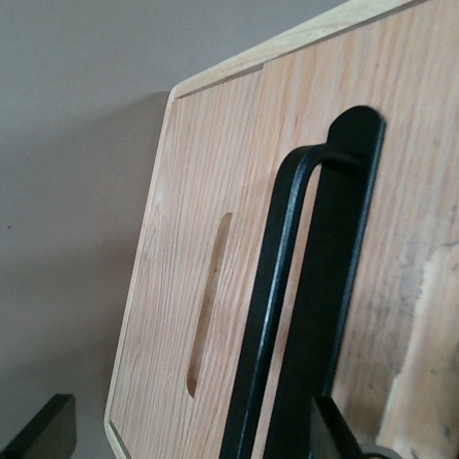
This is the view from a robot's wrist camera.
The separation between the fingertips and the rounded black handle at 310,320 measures 6 cm.
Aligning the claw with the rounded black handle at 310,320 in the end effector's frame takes 5 cm right and 2 cm up.
